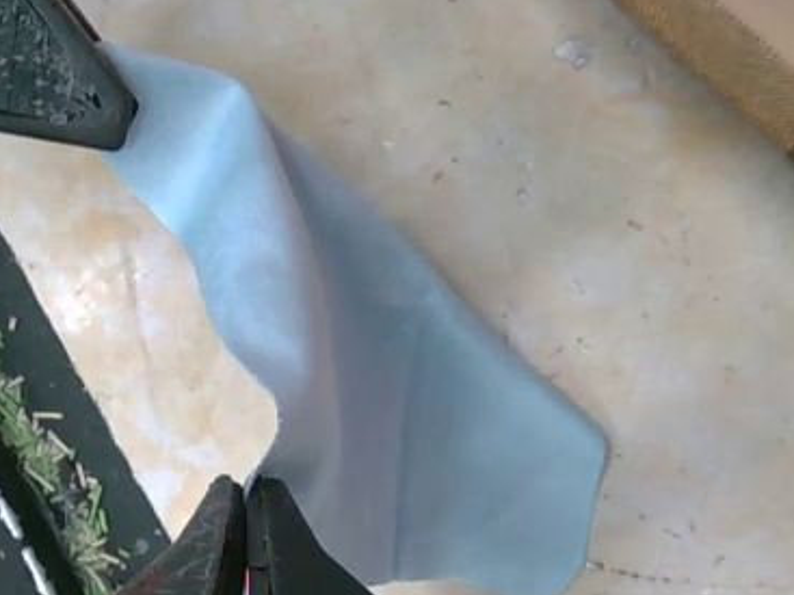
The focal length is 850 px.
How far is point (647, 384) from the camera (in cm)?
20.6
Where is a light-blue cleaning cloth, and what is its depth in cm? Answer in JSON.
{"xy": [431, 457], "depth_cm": 21.2}
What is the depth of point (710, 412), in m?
0.200
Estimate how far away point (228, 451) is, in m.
0.241
